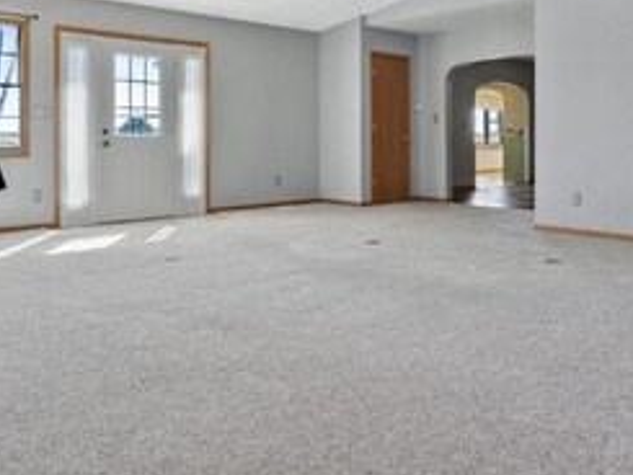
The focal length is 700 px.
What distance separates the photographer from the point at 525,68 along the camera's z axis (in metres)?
12.7

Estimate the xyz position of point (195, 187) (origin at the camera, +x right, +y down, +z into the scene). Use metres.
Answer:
(-1.49, -0.67, 8.76)

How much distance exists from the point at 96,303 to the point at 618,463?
10.0 ft

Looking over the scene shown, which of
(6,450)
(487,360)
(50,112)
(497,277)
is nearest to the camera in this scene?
(6,450)

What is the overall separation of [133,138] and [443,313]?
5.31m

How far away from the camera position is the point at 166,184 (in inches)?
334

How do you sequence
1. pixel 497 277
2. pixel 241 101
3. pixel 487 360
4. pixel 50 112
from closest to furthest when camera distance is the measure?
pixel 487 360 < pixel 497 277 < pixel 50 112 < pixel 241 101

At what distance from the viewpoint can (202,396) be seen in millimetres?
2786

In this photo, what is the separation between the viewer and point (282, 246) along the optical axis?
6.26 metres

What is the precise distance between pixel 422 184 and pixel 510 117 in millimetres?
6148

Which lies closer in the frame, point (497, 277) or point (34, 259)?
point (497, 277)

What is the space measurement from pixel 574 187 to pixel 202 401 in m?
5.09

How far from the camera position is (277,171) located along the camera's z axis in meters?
9.63

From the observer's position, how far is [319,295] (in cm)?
439

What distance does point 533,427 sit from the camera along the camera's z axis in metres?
2.45

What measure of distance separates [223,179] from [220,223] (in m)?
1.28

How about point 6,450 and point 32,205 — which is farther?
point 32,205

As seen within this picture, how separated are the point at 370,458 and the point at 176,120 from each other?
6.84m

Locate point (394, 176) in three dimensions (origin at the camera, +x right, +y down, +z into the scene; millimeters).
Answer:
(1140, -915, 10038)

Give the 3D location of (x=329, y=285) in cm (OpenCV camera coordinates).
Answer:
(10, 29, 466)

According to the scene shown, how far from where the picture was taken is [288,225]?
761cm

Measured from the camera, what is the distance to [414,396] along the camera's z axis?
273 centimetres

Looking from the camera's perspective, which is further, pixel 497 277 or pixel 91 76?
pixel 91 76
